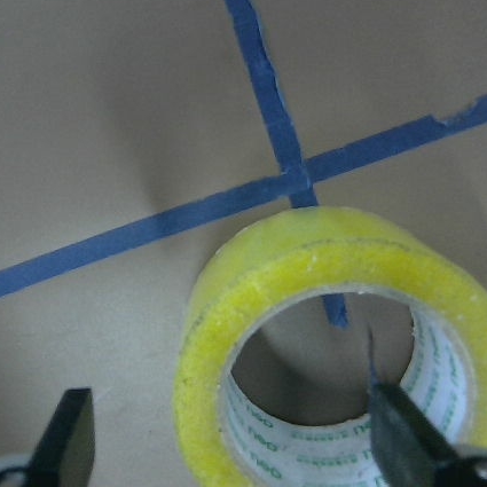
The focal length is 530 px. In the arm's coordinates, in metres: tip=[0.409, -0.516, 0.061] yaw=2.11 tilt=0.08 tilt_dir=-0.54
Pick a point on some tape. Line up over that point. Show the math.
Tape: pixel (280, 271)
Where the gripper would land: (230, 397)
Offset right in the image: about 0.016 m
Offset up in the image: about 0.040 m
Image right, in the arm's axes = (cos(yaw), sin(yaw)) = (cos(2.11), sin(2.11)) = (-0.513, 0.858)
Image up, in the arm's axes = (-sin(yaw), cos(yaw)) = (-0.858, -0.513)
Move = offset right * image right + offset up * image up = 0.016 * (-0.513, 0.858) + 0.040 * (-0.858, -0.513) = (-0.043, -0.007) m
Goal = tip + move = (0.409, -0.516) + (-0.043, -0.007) = (0.366, -0.523) m
Length of the move = sqrt((-0.043)^2 + (-0.007)^2) = 0.044 m
Already lined up (within 0.02 m)? 0.044 >= 0.02, so no
